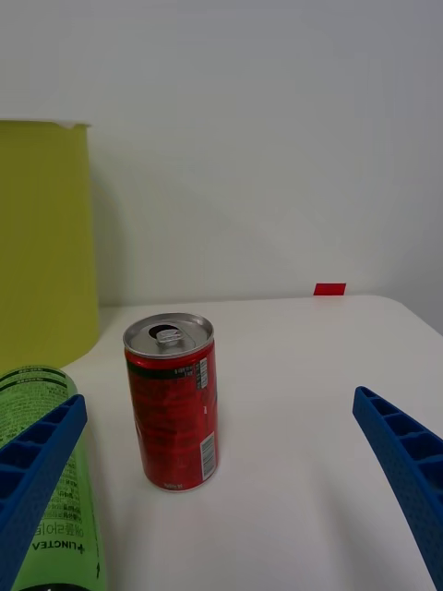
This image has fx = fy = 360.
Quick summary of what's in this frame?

A red drink can stands on a white surface with a green labelled container and a tall yellow object to its left, and blue gripper fingers show at both sides.

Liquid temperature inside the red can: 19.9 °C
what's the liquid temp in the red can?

The liquid in the red can is at 19.9 °C.

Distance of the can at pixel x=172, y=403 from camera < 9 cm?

No.

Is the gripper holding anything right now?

No, the fingers are open with nothing held between them.

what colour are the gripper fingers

The gripper fingers are blue.

